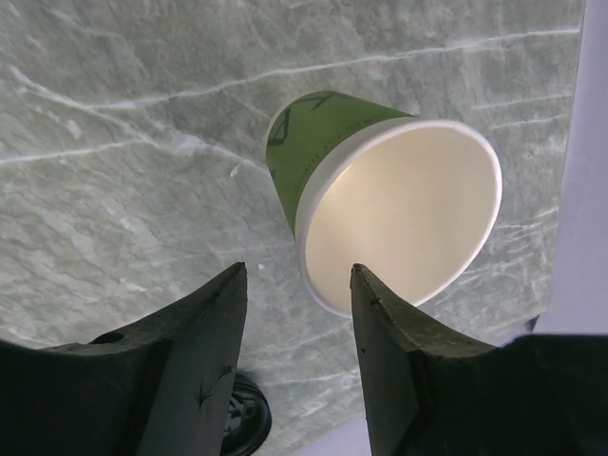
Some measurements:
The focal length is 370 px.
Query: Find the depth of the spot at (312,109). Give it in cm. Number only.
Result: 17.7
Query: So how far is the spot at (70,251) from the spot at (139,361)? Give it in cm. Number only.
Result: 19.4
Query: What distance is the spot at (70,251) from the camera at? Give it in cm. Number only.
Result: 21.6
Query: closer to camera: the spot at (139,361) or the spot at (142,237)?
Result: spot at (139,361)
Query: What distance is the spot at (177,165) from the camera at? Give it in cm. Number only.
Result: 21.2
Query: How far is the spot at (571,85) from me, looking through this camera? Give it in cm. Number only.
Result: 27.9
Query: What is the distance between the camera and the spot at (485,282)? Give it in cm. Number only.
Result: 37.6
